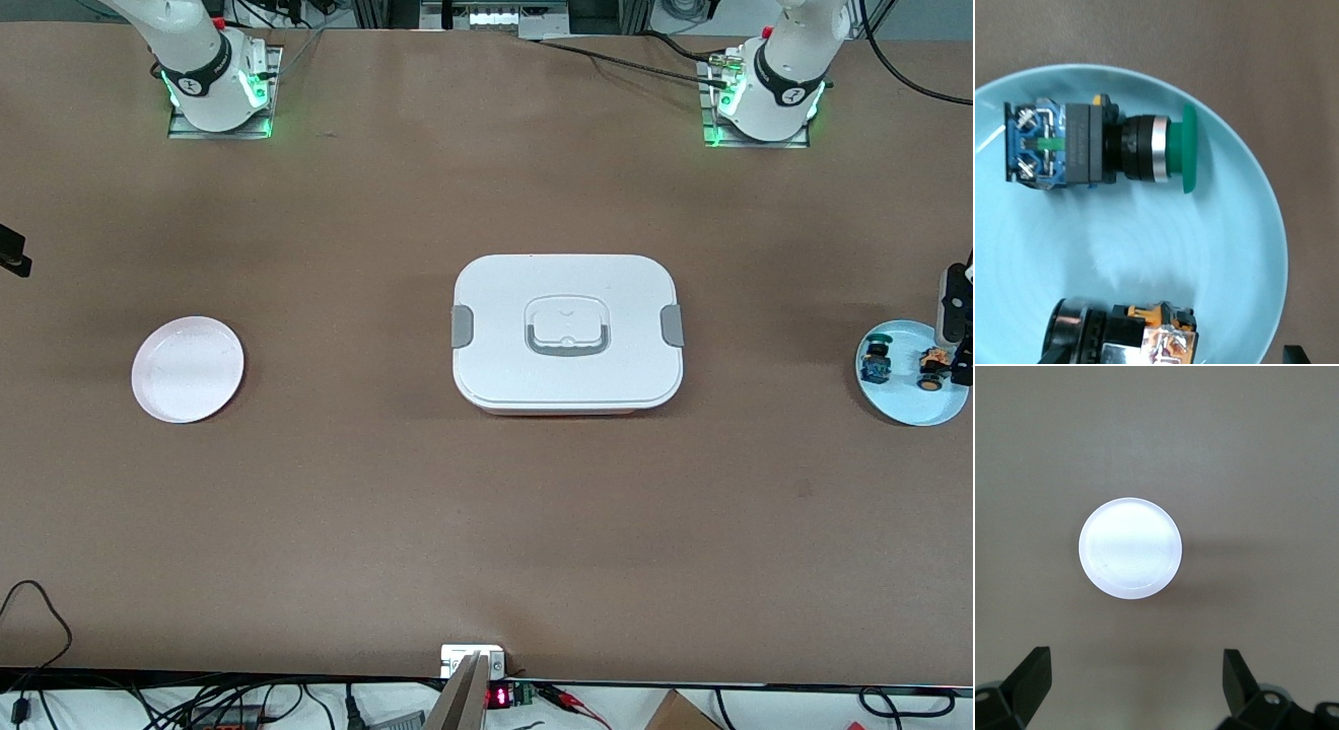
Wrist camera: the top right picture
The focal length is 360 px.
Operator: Is the light blue plate at (983, 270) to the gripper's left or to its right?
Robot: Left
Operator: lateral offset of the orange switch at (1127, 349) from the gripper fingers? Give it in inches.
Robot: Left: 0.9 inches
Operator: Q: Based on the wrist camera image, which vertical direction must the end effector shift to point directly at the light blue plate at (983, 270)?
Robot: Up
Operator: How far is it, along the gripper's heading, from the fingertips to the light blue plate at (983, 270)? Give it in inches.
Robot: 0.7 inches
